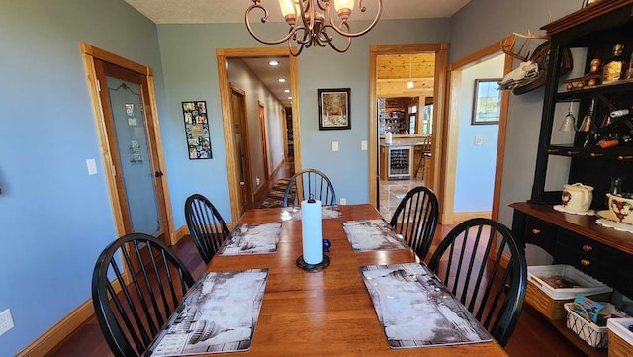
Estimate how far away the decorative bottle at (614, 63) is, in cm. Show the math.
Opposite edges: (619, 42), (612, 82)
Actual span ≈ 21.7 cm
Span in pixels = √((619 − 612)² + (82 − 42)²) = 41 px
Focal length ≈ 270 px
Distance from the camera = focal length × actual span / span in pixels = 270 × 21.7 / 41 = 142.9 cm
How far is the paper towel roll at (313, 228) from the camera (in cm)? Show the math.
Opposite edges: (310, 199), (313, 265)
Actual span ≈ 27.1 cm
Span in pixels = √((313 − 310)² + (265 − 199)²) = 66 px
Distance from the camera = focal length × actual span / span in pixels = 270 × 27.1 / 66 = 110.9 cm
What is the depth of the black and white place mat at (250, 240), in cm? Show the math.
Opposite edges: (224, 243), (279, 238)
Actual span ≈ 30.5 cm
Span in pixels = √((279 − 224)² + (243 − 238)²) = 55 px
Distance from the camera = focal length × actual span / span in pixels = 270 × 30.5 / 55 = 149.7 cm
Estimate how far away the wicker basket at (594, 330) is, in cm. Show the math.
Opposite edges: (565, 314), (624, 314)
Actual span ≈ 31.9 cm
Span in pixels = 624 − 565 = 59 px
Distance from the camera = focal length × actual span / span in pixels = 270 × 31.9 / 59 = 146.0 cm
